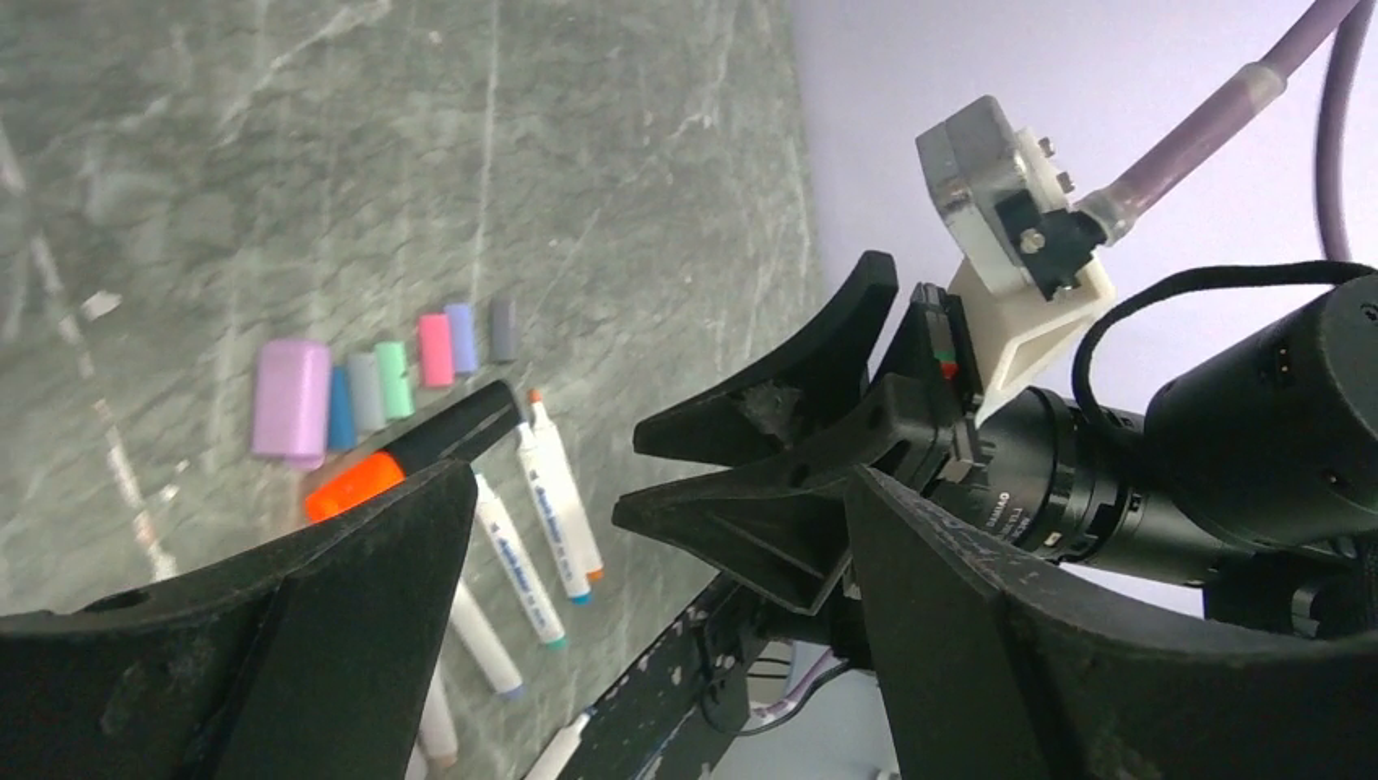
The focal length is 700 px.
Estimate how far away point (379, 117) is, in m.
0.284
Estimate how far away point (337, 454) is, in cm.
26.6
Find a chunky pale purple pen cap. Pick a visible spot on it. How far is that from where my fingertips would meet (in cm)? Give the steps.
Where the fingertips would meet: pixel (658, 476), depth ≈ 14.9 cm
Chunky pale purple pen cap: pixel (294, 358), depth ≈ 23.6 cm
Forward = object depth − fingertip depth = 23.6 − 14.9 = 8.7 cm
Right of the fingertips ≈ -12.7 cm
Down from the fingertips ≈ -3.0 cm
Total distance = √(forward² + right² + down²) = √(8.7² + (-12.7)² + (-3.0)²) = 15.7 cm
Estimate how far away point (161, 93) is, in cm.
21.9
